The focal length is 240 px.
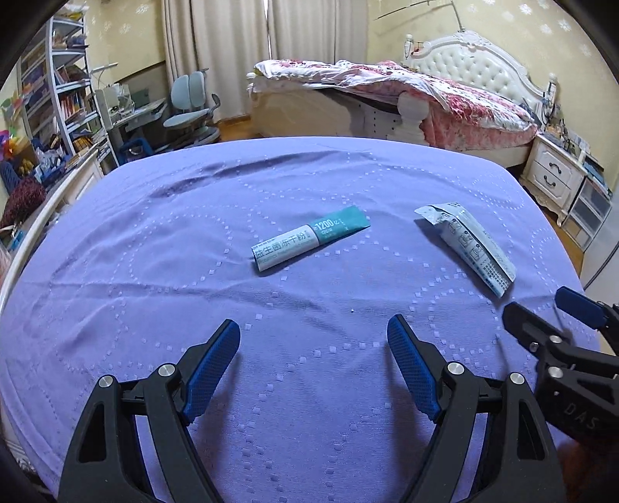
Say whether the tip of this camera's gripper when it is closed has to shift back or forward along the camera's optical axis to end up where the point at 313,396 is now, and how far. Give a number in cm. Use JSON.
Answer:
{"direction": "back", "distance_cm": 2.7}

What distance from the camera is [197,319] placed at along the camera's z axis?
133 mm

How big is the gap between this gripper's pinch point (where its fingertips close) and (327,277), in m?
0.033

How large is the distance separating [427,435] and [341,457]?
0.044 meters

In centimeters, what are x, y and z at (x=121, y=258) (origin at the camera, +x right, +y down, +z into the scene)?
(-17.7, -0.1, 16.9)

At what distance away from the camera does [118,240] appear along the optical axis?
0.609ft

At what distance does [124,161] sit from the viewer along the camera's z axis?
1.299 metres

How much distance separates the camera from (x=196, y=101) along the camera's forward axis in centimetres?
169.3

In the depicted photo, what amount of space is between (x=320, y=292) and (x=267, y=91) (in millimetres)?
1714

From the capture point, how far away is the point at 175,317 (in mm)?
133

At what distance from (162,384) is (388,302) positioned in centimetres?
12.4

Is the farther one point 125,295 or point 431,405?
point 125,295

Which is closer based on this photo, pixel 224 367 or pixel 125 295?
pixel 224 367

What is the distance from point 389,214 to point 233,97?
9.246ft

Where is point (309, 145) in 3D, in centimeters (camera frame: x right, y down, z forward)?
(-0.2, -15.2, 28.9)

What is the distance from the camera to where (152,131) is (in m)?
1.817

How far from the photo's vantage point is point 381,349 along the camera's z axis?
0.387 ft

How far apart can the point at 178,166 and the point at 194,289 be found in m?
0.235

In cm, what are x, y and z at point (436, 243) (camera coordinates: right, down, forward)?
(9.7, -1.3, 16.7)

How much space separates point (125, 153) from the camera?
128.6 centimetres

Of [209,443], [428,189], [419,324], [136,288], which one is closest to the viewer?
[209,443]

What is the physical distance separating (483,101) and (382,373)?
145.2cm

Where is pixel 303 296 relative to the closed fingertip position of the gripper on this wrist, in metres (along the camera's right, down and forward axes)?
(-0.004, -0.013, 0.012)

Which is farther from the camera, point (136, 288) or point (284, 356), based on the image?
point (136, 288)

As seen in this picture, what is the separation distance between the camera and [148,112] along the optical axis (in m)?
1.244

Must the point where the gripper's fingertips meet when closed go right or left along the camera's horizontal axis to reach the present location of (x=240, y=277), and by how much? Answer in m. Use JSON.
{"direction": "left", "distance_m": 0.047}

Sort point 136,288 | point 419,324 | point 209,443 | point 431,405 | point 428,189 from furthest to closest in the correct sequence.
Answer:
point 428,189, point 136,288, point 419,324, point 209,443, point 431,405
